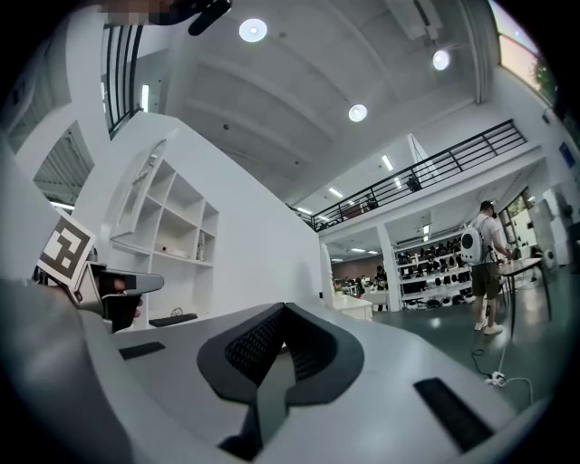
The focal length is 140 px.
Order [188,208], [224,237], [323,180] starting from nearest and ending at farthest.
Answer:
[188,208] < [224,237] < [323,180]

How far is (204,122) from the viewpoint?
3.22m

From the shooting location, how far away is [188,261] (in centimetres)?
95.6

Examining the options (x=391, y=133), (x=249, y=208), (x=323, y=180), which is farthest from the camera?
(x=323, y=180)

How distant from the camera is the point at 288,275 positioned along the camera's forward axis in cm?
203.2

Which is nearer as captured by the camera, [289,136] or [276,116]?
[276,116]

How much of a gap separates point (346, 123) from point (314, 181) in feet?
8.70

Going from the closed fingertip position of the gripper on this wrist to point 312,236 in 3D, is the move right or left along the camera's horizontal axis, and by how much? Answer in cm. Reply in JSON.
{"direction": "right", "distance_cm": 52.4}

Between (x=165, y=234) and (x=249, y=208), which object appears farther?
(x=249, y=208)

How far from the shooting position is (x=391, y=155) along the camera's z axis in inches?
160.18

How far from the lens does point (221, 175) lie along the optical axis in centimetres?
184.2

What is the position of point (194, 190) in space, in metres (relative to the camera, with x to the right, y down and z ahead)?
(-0.843, -0.420, 1.082)

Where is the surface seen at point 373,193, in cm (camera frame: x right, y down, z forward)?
(283.4, -140.8, 392.9)

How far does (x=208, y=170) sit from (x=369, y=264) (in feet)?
21.54

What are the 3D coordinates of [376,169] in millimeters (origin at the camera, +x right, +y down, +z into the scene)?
(3798, -2867, 4864)

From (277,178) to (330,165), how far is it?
247.0cm

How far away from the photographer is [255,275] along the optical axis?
165.6cm

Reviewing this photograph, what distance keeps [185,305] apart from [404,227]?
569.9cm

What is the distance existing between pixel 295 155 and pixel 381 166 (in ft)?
11.77

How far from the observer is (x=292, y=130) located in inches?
163.61

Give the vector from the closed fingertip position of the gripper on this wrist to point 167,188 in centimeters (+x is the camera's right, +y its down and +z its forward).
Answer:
(-86.7, -40.9, 67.8)

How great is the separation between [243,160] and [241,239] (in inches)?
172.75

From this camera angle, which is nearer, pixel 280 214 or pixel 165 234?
pixel 165 234

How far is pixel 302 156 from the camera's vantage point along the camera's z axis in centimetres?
519.6

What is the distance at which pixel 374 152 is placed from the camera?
3.87 meters

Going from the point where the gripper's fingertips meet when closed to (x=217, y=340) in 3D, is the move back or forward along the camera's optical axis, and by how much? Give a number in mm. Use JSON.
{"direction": "back", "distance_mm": 51}

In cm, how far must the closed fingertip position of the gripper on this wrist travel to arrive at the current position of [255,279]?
165.0
